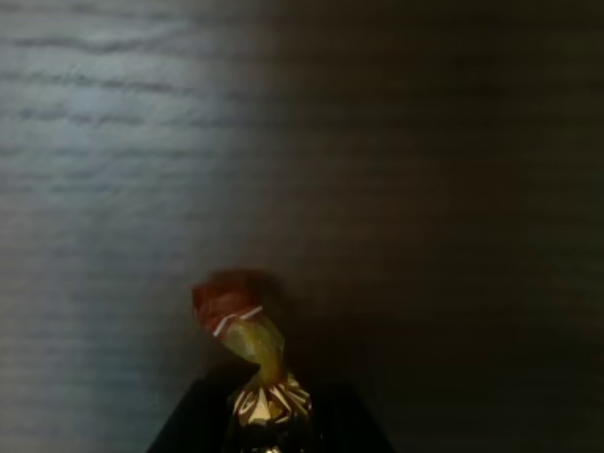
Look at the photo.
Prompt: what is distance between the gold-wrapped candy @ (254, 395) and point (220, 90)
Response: 5.1 centimetres

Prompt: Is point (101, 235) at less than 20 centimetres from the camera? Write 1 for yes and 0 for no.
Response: 1

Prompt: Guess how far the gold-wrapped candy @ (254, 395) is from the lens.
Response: 8.4 centimetres.

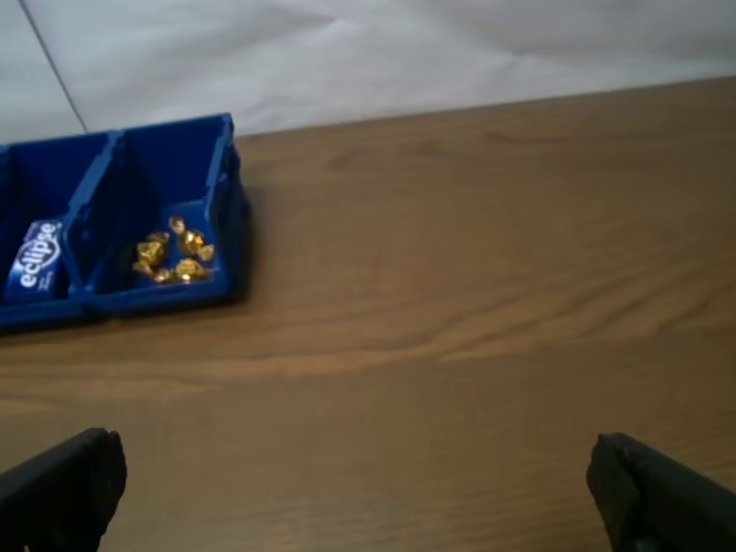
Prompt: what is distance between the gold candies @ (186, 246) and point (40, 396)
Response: 15.0 centimetres

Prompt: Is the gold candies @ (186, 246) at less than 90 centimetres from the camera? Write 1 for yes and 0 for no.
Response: 1

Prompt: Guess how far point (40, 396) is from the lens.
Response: 32.8 centimetres.

